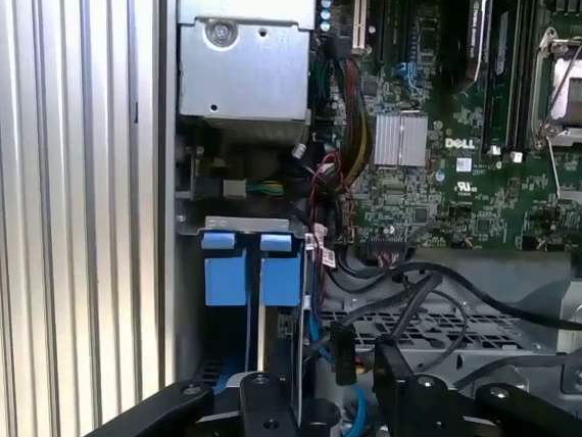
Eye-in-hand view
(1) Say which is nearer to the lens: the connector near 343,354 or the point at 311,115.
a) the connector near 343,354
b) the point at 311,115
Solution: a
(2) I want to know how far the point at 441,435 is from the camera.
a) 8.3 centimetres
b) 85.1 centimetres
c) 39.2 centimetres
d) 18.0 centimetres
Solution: a
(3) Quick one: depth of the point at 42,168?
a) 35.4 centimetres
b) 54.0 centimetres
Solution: a
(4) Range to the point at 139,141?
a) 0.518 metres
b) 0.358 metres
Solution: b
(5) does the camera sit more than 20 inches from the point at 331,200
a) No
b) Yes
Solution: a
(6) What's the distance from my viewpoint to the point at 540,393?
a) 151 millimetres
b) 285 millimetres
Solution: b
